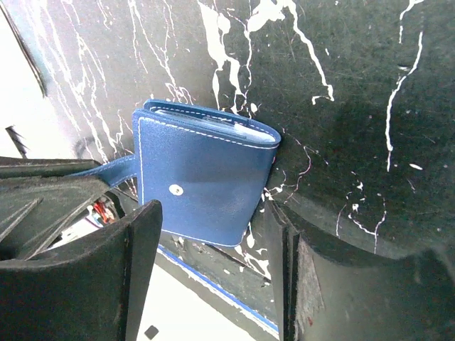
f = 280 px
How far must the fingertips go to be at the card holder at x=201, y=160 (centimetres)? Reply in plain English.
The fingertips are 2.5 cm from the card holder.

